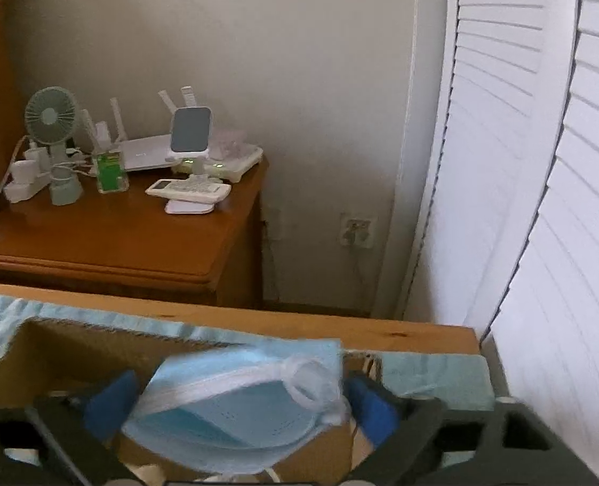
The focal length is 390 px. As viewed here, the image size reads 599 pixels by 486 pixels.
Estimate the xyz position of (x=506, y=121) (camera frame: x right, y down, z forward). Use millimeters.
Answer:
(243, -145, 403)

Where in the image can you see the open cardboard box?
(69, 348)

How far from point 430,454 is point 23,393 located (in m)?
0.250

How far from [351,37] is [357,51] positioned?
3.0 cm

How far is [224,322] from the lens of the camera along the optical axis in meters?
0.319

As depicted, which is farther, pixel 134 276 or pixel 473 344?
pixel 134 276

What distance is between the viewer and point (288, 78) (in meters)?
0.725

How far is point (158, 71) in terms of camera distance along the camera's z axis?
2.368 ft

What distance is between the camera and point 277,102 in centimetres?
75.1

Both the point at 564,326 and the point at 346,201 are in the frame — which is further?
the point at 346,201

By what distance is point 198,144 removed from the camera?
0.576m

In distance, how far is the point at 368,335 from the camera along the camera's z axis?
0.317 meters

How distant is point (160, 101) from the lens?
756 millimetres

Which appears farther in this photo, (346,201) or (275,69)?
(346,201)

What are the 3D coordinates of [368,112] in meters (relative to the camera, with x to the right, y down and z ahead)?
(0.140, -0.257, 0.746)

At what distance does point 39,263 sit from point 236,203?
12.42 inches

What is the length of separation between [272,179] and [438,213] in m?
0.353

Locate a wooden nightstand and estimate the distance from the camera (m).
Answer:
[126, 232], 0.540 m

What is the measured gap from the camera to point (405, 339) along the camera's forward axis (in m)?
0.314
